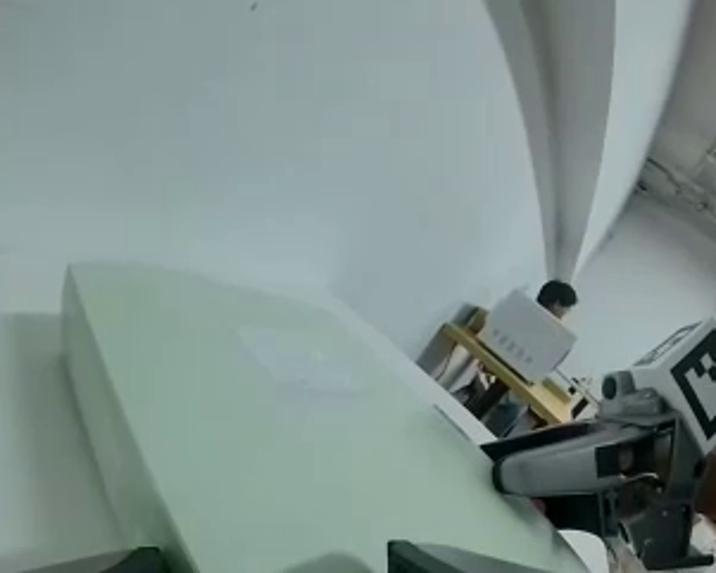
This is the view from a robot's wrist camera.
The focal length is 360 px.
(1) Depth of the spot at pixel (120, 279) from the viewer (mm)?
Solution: roughly 168 millimeters
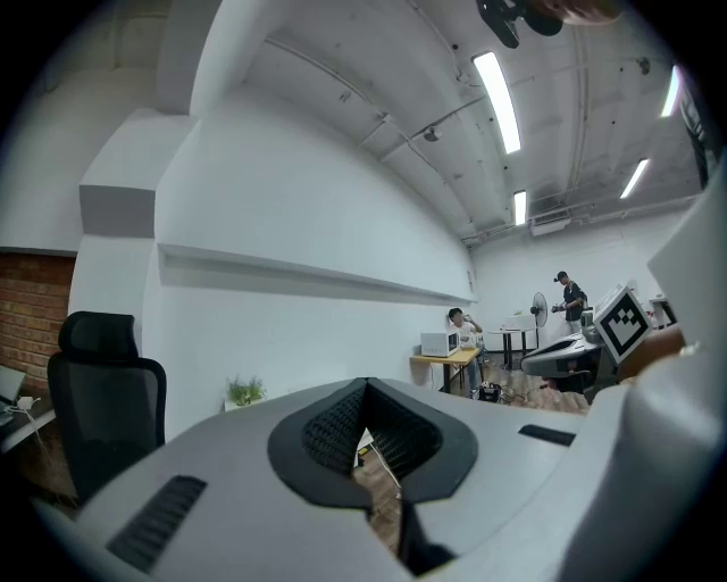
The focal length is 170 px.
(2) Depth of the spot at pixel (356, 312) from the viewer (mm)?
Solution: roughly 1383 millimeters
